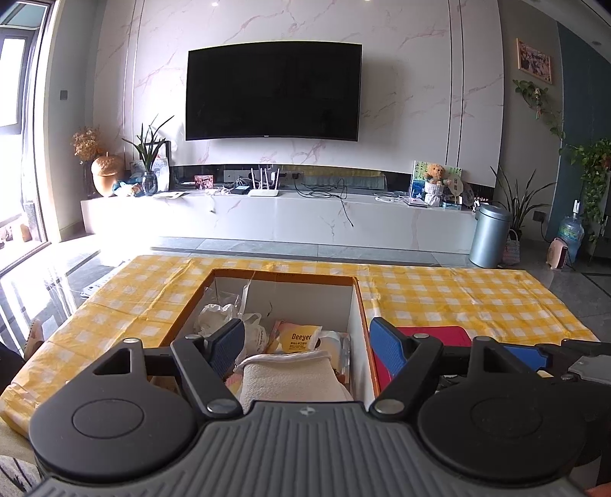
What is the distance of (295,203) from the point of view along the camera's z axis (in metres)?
1.832

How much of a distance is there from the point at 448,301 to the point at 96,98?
292.1cm

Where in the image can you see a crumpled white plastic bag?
[220,317]

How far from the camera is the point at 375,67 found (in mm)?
1653

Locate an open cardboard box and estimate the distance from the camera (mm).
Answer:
[285,276], 413 mm

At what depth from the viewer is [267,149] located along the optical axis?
194.7 centimetres

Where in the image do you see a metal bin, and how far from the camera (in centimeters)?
[491,235], 161.0 centimeters

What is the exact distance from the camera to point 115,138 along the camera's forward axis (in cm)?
191.7

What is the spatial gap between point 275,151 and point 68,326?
5.900 ft

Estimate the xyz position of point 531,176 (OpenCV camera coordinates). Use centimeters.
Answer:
(190.0, -66.2, 179.2)

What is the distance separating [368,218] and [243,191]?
86.9 centimetres

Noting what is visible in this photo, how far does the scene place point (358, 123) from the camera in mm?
1733

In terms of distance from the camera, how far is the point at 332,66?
62.15 inches

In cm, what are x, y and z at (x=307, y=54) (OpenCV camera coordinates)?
(0.9, -132.6, 155.0)

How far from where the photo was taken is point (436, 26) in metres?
1.450

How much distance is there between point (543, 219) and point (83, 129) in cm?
425.1

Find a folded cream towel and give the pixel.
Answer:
[294,379]

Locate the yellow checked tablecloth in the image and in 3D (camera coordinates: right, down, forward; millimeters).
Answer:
[458,298], at (340, 97, 571)

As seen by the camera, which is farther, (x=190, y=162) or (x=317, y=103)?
(x=190, y=162)

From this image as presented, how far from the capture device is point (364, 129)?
184.8 centimetres

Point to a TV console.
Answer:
(283, 218)

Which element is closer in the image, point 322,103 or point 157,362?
point 157,362

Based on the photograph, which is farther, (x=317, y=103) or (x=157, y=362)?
(x=317, y=103)
